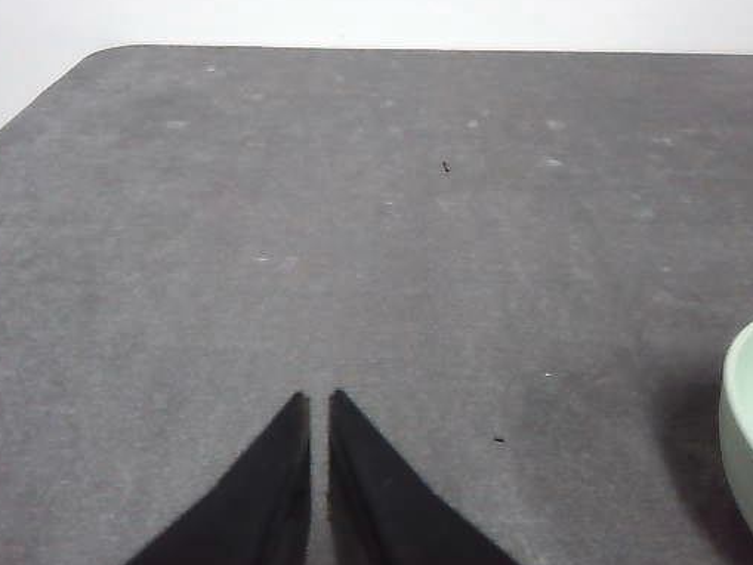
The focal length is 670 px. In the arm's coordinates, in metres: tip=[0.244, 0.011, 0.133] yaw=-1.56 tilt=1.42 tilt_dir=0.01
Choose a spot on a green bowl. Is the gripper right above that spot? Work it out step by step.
Green bowl: pixel (747, 438)
Spot straight below the gripper: below the image
Gap right in the image ≈ 0.123 m
Gap up in the image ≈ 0.051 m
Image right, in the arm's axes = (cos(yaw), sin(yaw)) = (cos(-1.56), sin(-1.56)) = (0.011, -1.000)
Image up, in the arm's axes = (-sin(yaw), cos(yaw)) = (1.000, 0.011)
Move = gap right * image right + gap up * image up = 0.123 * (0.011, -1.000) + 0.051 * (1.000, 0.011) = (0.052, -0.122) m
New position = tip + move = (0.244, 0.011) + (0.052, -0.122) = (0.296, -0.111) m
Distance to move = sqrt(0.052^2 + (-0.122)^2) = 0.133 m
Lined up (within 0.02 m)? 0.133 >= 0.02, so no
